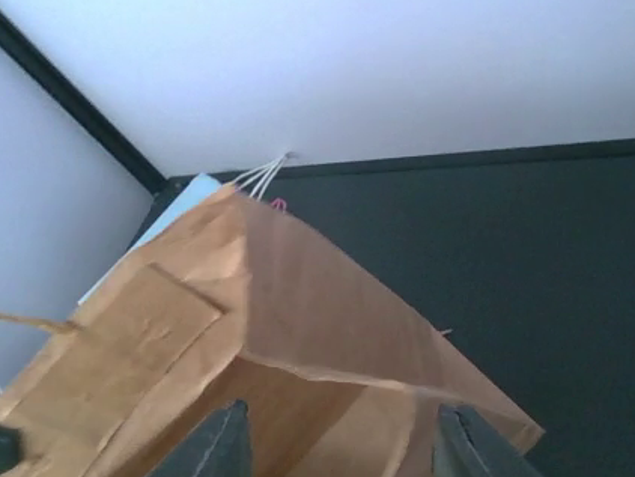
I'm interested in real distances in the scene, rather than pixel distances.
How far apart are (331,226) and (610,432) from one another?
0.393 metres

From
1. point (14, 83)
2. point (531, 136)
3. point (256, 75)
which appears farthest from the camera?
point (14, 83)

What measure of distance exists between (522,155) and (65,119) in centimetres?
69.1

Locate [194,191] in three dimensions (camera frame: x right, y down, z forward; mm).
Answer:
(-181, -69, 875)

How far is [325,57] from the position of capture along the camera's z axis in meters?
0.664

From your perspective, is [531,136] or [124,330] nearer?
[124,330]

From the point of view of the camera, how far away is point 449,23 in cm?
56.8

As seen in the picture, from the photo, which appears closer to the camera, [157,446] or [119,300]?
[119,300]

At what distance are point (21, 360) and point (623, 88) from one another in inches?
33.97

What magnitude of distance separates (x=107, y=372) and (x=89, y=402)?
16mm

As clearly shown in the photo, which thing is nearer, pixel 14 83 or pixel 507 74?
pixel 507 74

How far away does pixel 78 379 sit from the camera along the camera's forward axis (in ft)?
0.780

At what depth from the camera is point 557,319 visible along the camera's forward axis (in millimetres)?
520

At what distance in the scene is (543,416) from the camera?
47.7cm

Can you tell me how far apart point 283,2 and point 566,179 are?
349mm

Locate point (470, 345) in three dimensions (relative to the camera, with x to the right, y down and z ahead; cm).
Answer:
(14.2, 9.9, 54.7)

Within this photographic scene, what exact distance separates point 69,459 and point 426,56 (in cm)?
51.1

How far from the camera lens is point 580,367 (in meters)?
0.485

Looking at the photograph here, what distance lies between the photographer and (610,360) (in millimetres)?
476

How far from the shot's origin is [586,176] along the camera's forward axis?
59.5 cm

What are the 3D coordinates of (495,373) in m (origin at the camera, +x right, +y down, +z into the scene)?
(0.158, 0.120, 0.519)

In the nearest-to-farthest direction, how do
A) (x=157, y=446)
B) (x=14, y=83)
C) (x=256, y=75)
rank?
(x=157, y=446) < (x=256, y=75) < (x=14, y=83)

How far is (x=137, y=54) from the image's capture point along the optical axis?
0.781 m
